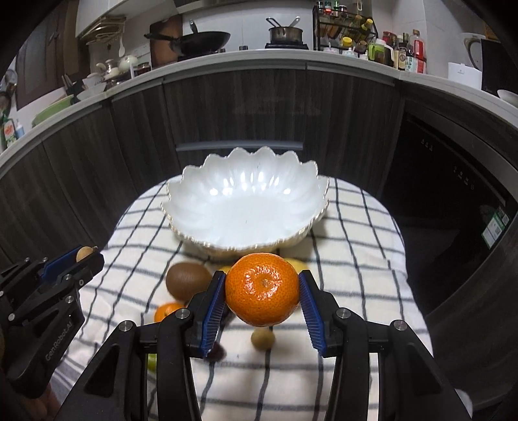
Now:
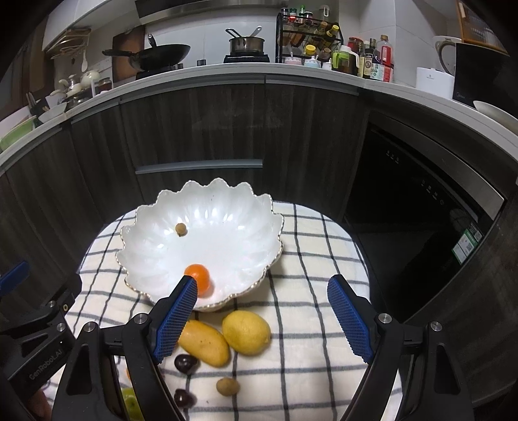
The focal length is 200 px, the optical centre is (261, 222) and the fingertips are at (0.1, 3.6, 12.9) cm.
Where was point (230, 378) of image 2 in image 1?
[267, 331]
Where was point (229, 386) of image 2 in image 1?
[265, 338]
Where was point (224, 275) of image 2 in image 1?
[268, 231]
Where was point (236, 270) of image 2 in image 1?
[280, 227]
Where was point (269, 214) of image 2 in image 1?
[315, 179]
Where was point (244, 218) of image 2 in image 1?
[289, 183]
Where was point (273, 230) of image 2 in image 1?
[318, 191]
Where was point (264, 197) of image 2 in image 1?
[309, 164]
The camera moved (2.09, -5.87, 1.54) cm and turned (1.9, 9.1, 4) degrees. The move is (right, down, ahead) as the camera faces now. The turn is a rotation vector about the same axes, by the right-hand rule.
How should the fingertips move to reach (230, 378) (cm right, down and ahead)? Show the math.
Match in image 1: (267, 331)
Lens distortion: too large to triangulate
Estimated depth ≈ 18.4 cm
Right of the camera ≈ -3.7 cm
Down from the camera ≈ 18.7 cm
Offset = (right, down, depth) − fingertips = (-3.7, 18.7, 18.4) − (0.1, 3.6, 12.9) = (-3.8, 15.1, 5.5) cm
Between the fingers? no
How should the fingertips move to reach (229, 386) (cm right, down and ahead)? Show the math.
Match in image 1: (265, 338)
Lens distortion: too large to triangulate
Estimated depth ≈ 17.1 cm
Right of the camera ≈ -3.7 cm
Down from the camera ≈ 18.9 cm
Offset = (right, down, depth) − fingertips = (-3.7, 18.9, 17.1) − (0.1, 3.6, 12.9) = (-3.8, 15.3, 4.2) cm
Between the fingers? no
